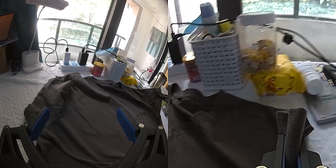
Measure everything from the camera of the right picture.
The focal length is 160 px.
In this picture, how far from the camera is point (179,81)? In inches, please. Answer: about 15.5 in
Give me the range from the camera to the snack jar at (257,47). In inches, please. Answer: about 11.1 in
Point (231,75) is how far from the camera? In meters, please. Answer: about 0.315 m
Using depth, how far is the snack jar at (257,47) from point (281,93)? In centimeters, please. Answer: about 9.4 cm
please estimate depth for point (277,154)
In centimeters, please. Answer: about 8.9 cm
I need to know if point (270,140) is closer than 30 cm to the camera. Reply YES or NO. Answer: YES
